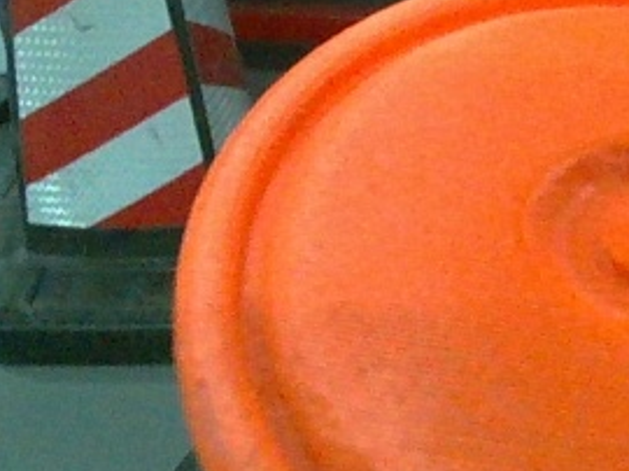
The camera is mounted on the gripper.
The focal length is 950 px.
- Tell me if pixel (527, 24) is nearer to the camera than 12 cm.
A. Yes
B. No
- A
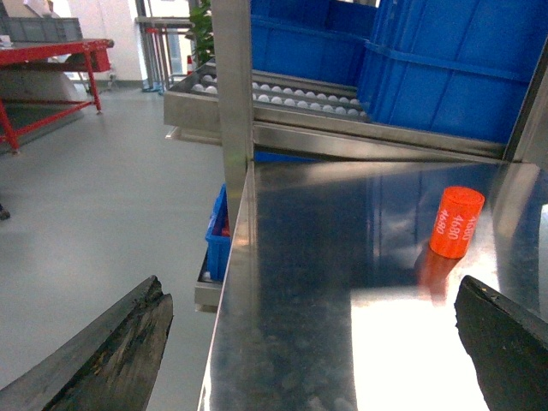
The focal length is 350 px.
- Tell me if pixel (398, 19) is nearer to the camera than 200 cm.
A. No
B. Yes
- B
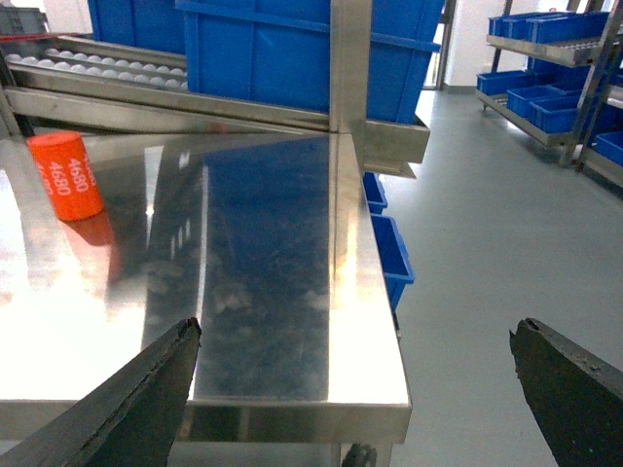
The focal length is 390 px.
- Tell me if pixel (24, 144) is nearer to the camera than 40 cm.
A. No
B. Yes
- A
